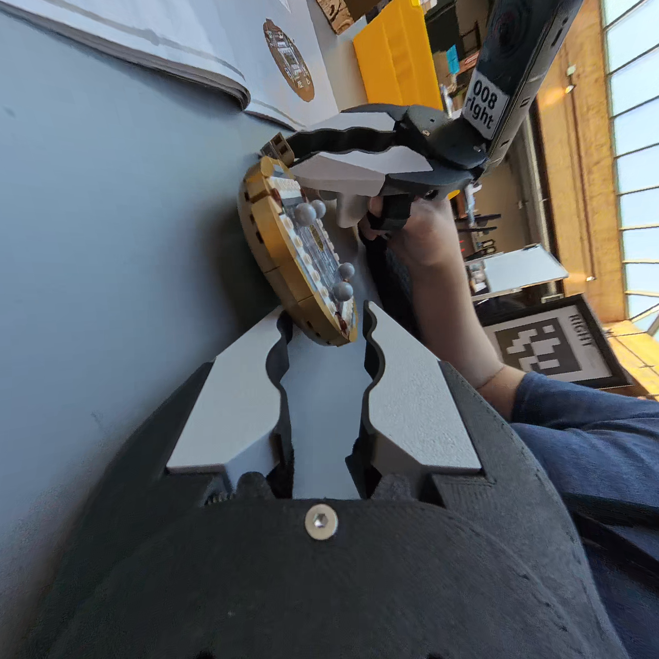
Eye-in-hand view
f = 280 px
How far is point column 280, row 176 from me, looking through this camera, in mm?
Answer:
129mm
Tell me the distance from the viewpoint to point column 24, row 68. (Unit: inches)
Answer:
3.1in
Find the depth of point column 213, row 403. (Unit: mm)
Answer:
79mm
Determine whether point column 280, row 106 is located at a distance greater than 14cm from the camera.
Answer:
Yes
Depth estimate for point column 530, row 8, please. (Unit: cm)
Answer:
15.0cm
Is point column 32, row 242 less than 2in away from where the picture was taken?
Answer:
No
